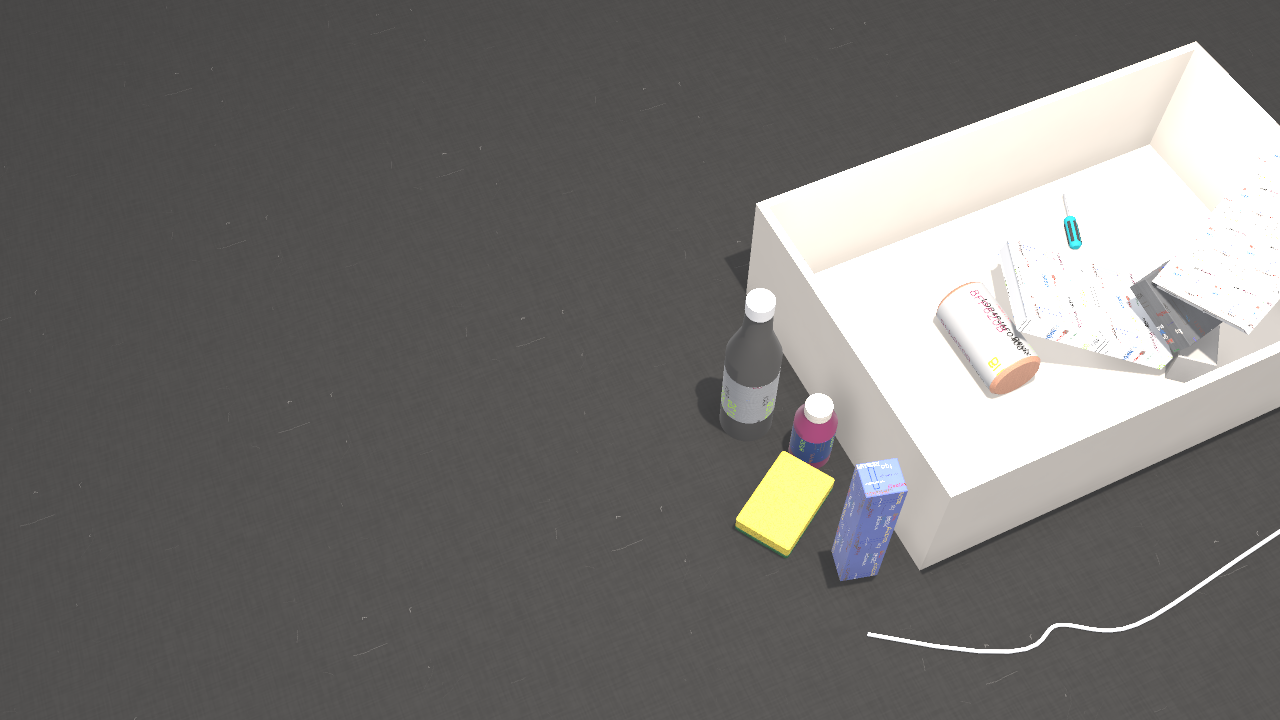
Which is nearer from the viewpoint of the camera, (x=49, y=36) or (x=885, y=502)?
(x=885, y=502)

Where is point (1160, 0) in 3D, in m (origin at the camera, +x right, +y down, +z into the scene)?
(0.744, -0.514, 1.860)

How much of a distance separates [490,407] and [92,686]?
0.504 metres

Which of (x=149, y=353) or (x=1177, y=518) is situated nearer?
(x=1177, y=518)

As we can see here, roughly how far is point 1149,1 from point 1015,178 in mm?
452

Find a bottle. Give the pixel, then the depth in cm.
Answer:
(814,431), 138.7 cm

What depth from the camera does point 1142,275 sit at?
1.590 m

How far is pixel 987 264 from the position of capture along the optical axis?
1.600 metres

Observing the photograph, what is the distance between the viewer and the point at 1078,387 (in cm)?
150.3

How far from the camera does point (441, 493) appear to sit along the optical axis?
143.4 cm

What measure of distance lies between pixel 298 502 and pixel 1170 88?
116.0cm

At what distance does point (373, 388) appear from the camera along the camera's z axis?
4.950 feet

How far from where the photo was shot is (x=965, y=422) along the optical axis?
1478 millimetres

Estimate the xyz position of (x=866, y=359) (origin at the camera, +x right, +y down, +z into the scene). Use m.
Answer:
(0.231, -0.001, 1.326)

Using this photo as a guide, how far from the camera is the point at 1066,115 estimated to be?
61.34 inches

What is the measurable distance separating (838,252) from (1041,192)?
29.7 centimetres

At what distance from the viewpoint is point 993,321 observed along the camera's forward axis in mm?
1474

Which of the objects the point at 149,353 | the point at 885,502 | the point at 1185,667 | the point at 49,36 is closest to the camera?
the point at 885,502
